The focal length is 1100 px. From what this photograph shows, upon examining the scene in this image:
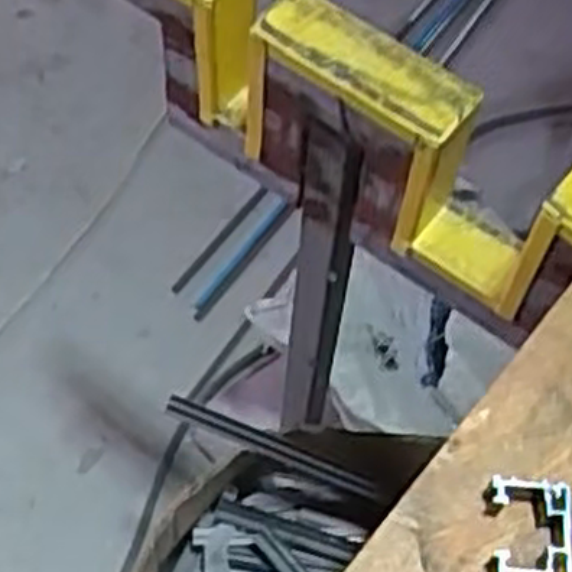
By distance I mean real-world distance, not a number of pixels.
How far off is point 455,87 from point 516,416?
19.4 cm

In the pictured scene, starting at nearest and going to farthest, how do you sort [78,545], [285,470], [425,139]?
[425,139] → [285,470] → [78,545]

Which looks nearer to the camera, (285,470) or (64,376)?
(285,470)

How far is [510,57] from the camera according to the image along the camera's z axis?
173.6cm

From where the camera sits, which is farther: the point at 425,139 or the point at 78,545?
the point at 78,545

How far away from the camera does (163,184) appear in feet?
5.36

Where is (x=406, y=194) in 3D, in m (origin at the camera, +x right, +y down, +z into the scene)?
(0.068, -0.051, 0.633)

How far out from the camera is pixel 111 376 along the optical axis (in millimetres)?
1493

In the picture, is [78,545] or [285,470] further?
[78,545]

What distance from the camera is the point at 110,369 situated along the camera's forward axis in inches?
59.19

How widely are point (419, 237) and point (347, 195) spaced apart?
0.165 ft

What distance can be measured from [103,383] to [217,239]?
0.28 metres

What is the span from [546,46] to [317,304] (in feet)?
3.55

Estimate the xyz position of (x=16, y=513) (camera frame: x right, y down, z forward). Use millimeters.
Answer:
(-354, 298, 1402)

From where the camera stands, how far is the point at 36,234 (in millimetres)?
1643

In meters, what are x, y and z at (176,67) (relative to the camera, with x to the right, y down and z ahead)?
(-0.067, -0.133, 0.690)

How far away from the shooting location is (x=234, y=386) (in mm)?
1454

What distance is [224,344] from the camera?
148.6 centimetres

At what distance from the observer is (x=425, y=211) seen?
2.190 feet

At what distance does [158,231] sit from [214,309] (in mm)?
156

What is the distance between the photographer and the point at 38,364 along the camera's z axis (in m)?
1.52

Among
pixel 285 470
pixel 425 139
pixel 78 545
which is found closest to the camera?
pixel 425 139

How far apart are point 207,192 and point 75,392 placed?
35.3 centimetres
